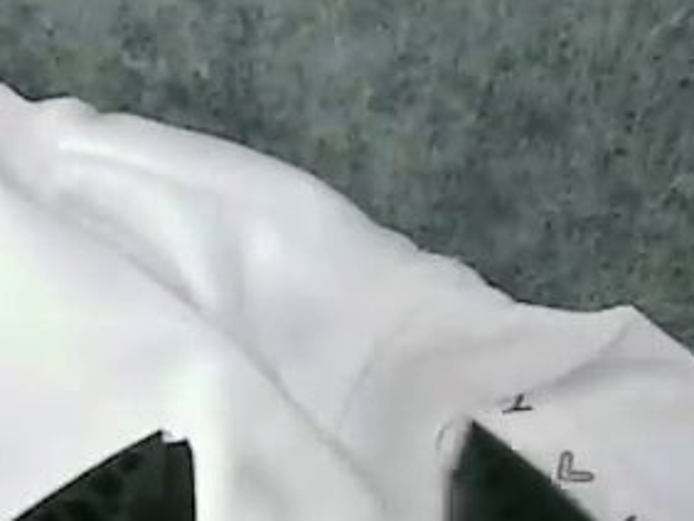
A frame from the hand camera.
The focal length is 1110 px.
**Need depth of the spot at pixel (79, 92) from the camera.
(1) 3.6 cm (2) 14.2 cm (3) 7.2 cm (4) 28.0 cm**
2

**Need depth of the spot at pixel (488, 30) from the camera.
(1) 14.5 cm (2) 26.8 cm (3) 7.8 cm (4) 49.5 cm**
1

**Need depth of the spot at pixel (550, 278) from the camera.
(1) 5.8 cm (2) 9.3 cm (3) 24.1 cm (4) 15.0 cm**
4

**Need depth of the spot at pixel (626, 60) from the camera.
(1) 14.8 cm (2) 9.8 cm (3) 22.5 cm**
1

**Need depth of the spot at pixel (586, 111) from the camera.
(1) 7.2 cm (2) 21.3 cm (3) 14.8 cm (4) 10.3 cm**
3

